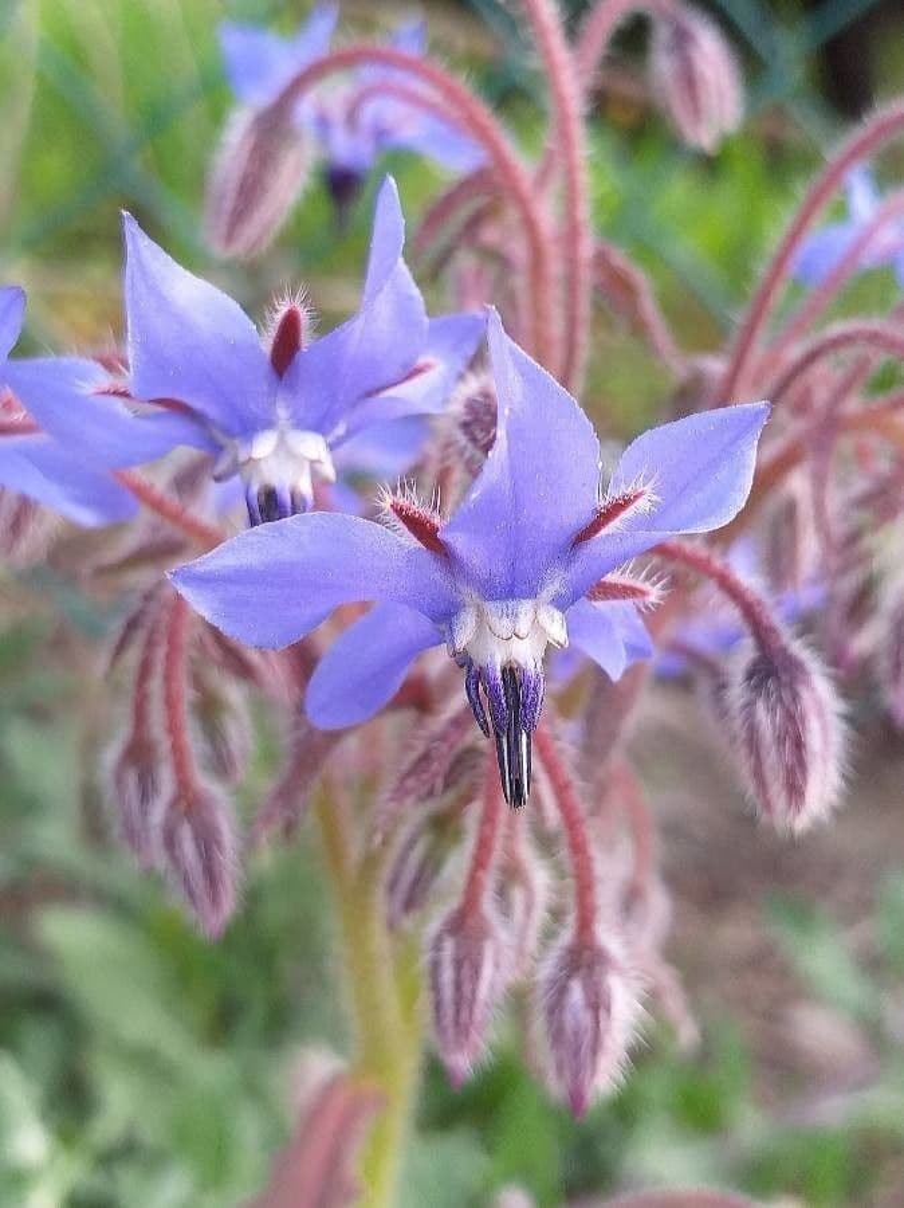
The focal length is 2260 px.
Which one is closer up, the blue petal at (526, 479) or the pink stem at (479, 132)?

The blue petal.

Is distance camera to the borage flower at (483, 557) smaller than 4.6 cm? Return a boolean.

False

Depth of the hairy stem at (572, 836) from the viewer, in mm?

127 mm.

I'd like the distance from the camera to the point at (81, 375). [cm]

11.9 cm.

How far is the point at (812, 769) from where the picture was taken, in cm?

12.9 cm.

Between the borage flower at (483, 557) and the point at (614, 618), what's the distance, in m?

0.013 m.

